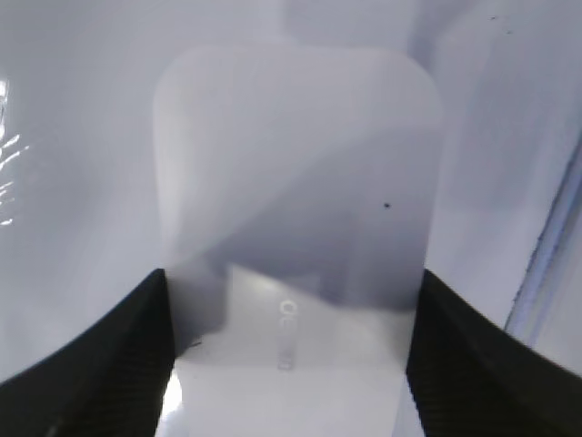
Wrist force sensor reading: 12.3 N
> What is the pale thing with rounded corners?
A smooth, whitish rounded rectangular object
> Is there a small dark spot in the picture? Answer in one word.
Yes
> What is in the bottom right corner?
It is a dark, blurry finger that looks like part of the gripper.
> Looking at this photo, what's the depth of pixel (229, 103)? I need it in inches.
About 3.8 inches from the camera.
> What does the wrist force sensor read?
12.3 N
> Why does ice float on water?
Ice floats because it is less dense than liquid water.
